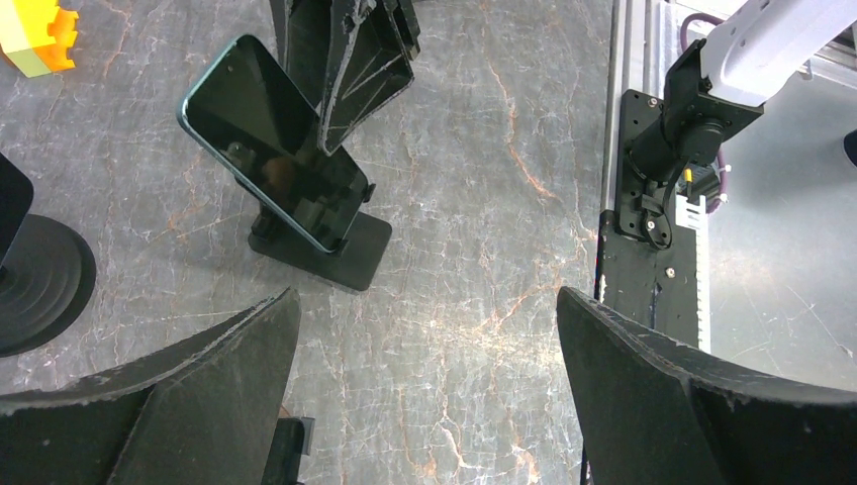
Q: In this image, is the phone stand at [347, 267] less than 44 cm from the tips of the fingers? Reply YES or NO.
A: YES.
